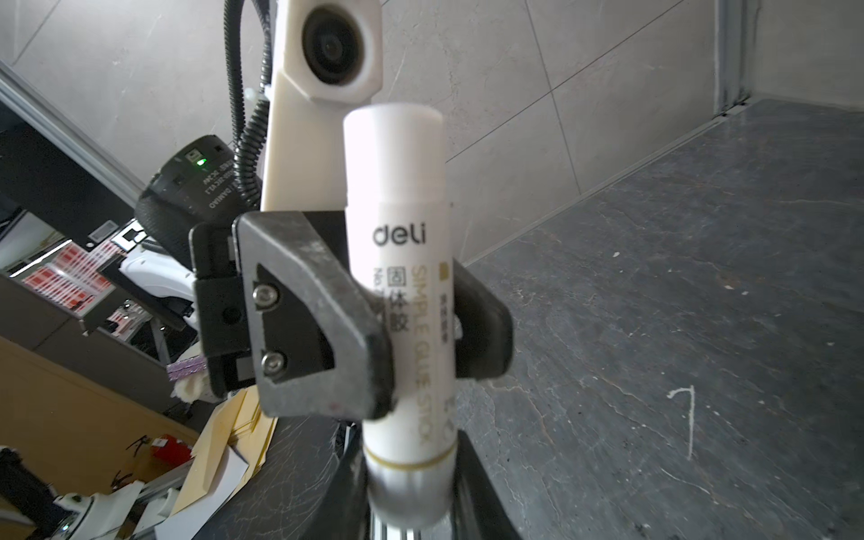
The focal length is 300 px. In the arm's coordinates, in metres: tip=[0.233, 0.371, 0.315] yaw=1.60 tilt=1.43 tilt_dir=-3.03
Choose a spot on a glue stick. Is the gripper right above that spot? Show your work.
Glue stick: pixel (397, 178)
Where the gripper would land: below the image
Gap right in the image ≈ 0.034 m
Gap up in the image ≈ 0.013 m
Image right, in the arm's axes = (cos(yaw), sin(yaw)) = (cos(1.60), sin(1.60)) = (-0.029, 1.000)
Image up, in the arm's axes = (-sin(yaw), cos(yaw)) = (-1.000, -0.029)
Move = gap right × image right + gap up × image up = 0.034 × (-0.029, 1.000) + 0.013 × (-1.000, -0.029) = (-0.014, 0.034) m
New position = tip + move = (0.233, 0.371) + (-0.014, 0.034) = (0.219, 0.405) m
Length of the move = √((-0.014)² + 0.034²) = 0.037 m
Lined up (within 0.02 m)? 0.037 ≥ 0.02, so no
